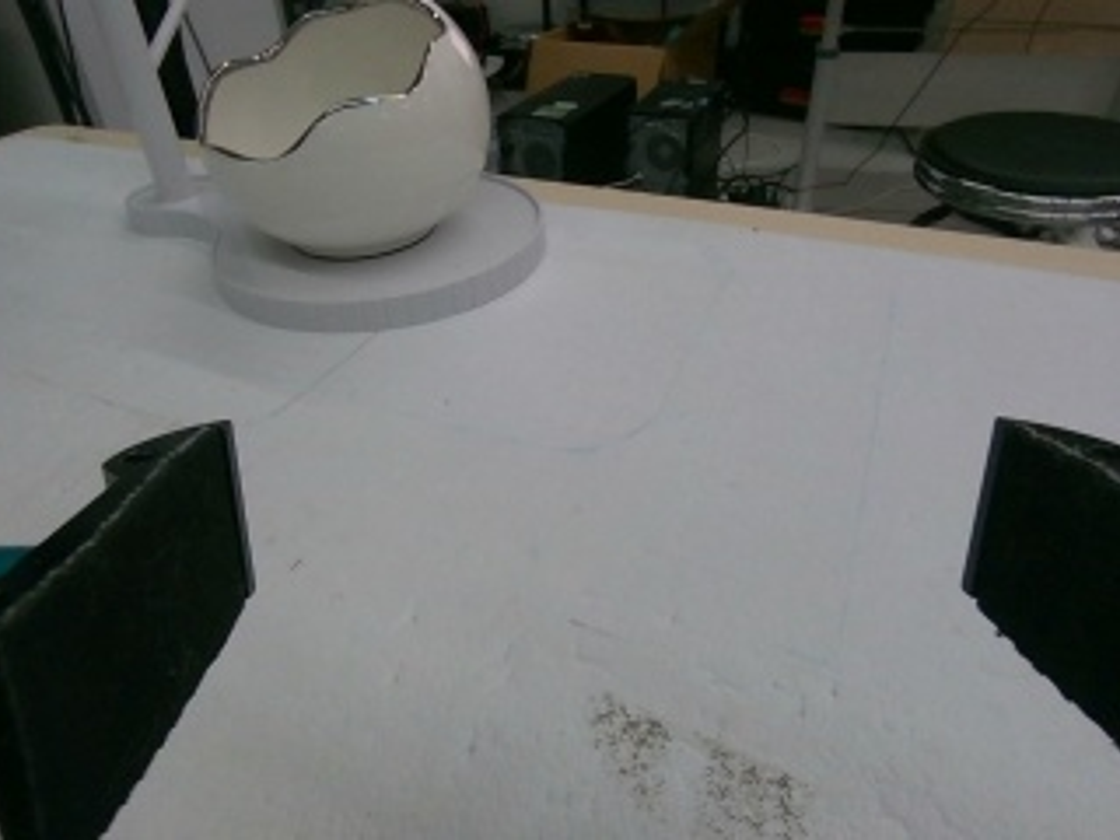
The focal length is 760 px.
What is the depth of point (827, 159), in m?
2.226
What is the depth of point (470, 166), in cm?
33.6
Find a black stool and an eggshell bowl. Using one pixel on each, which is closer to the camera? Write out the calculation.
Black stool: at (1034, 169), depth ≈ 94.4 cm
Eggshell bowl: at (348, 113), depth ≈ 29.2 cm
Depths: 29.2 < 94.4
Closer: eggshell bowl
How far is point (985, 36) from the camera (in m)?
1.566
